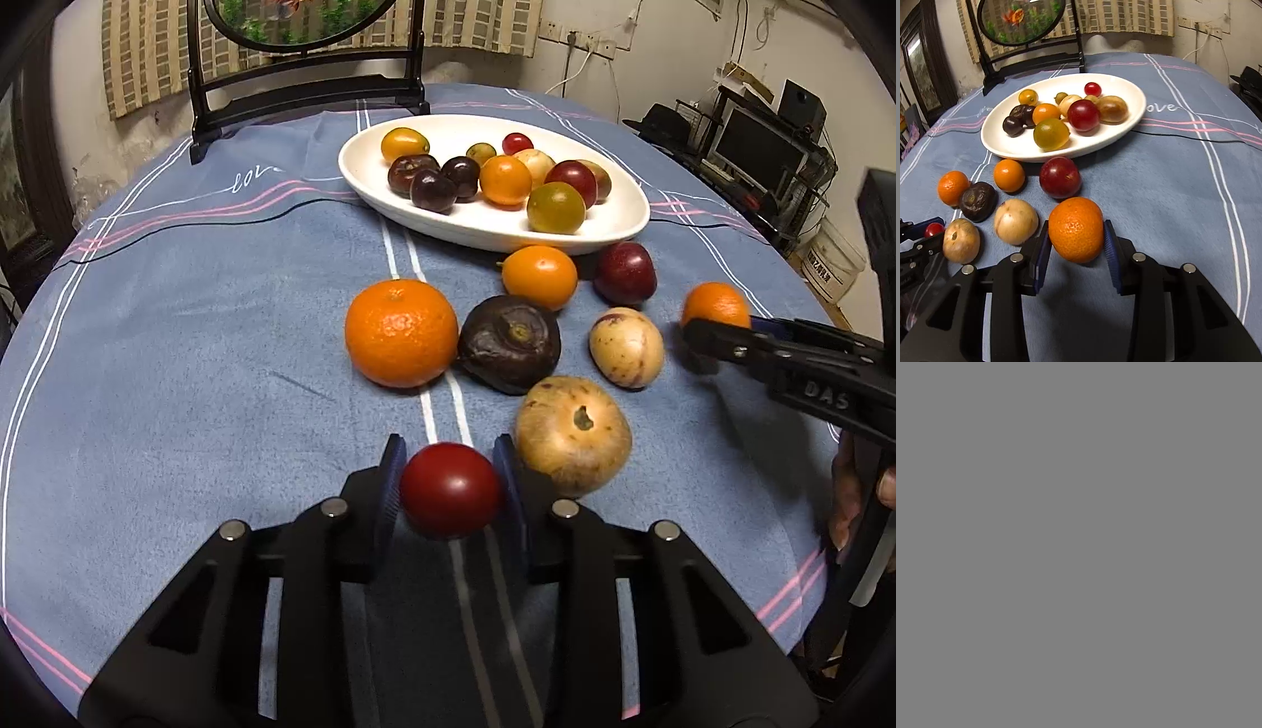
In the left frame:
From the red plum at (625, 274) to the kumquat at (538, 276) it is 2 inches.
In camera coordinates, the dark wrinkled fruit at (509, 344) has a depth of 5 inches.
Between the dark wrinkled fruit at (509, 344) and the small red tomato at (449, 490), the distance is 3 inches.
